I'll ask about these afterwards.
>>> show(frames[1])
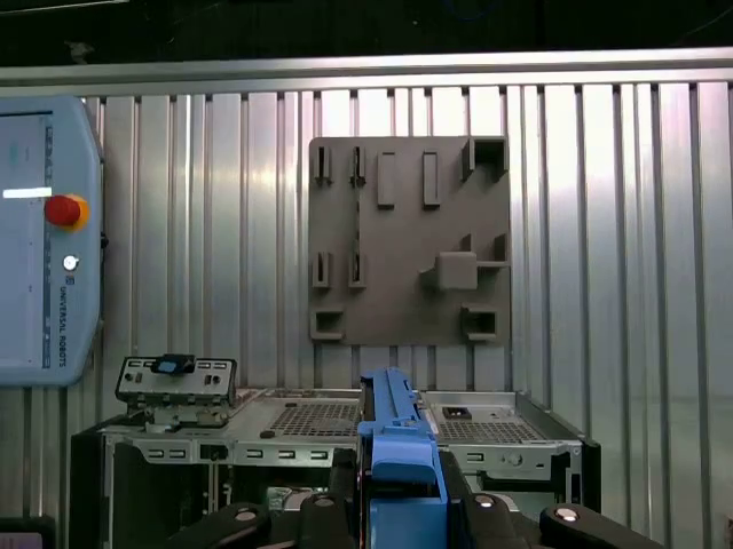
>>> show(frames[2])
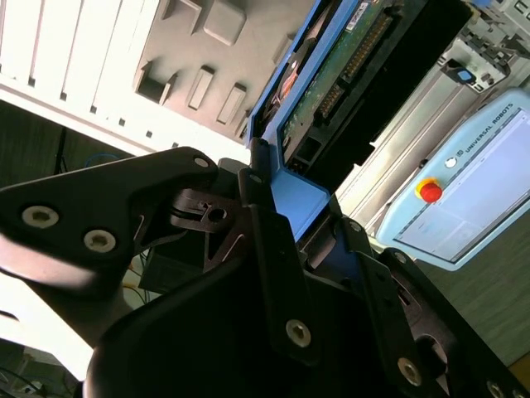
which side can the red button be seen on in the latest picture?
Right.
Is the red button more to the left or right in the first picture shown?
Left.
